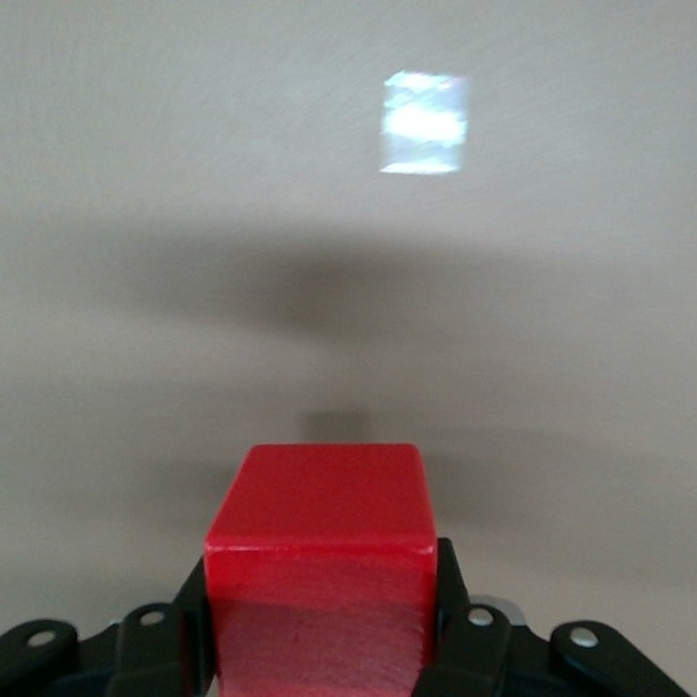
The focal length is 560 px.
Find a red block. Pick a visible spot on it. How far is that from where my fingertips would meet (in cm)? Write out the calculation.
Where the fingertips would meet: pixel (330, 567), depth ≈ 16.4 cm
Red block: pixel (321, 543), depth ≈ 11.9 cm
Ahead = object depth - fingertip depth = 11.9 - 16.4 = -4.5 cm
Right of the fingertips ≈ 0.1 cm
Down from the fingertips ≈ -2.2 cm
Distance = √(ahead² + right² + down²) = √((-4.5)² + 0.1² + (-2.2)²) = 5.0 cm
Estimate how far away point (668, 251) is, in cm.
20.4
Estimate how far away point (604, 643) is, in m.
0.104
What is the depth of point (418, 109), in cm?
19.1
